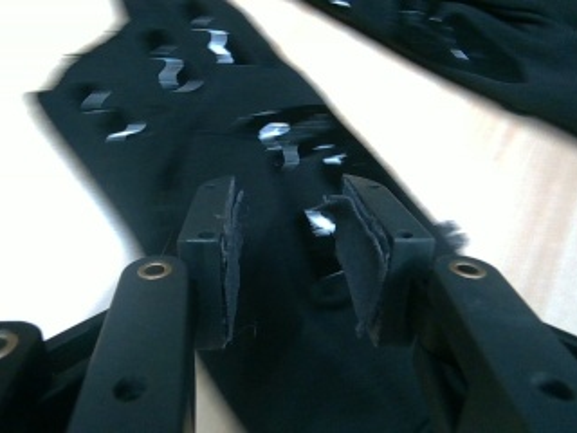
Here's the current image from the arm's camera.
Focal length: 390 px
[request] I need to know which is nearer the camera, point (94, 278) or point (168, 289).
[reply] point (168, 289)
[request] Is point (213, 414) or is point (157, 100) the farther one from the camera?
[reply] point (157, 100)
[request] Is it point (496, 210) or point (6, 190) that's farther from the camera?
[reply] point (496, 210)
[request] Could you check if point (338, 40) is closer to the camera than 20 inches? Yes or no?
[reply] yes
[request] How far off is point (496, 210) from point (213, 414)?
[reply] 5.4 inches
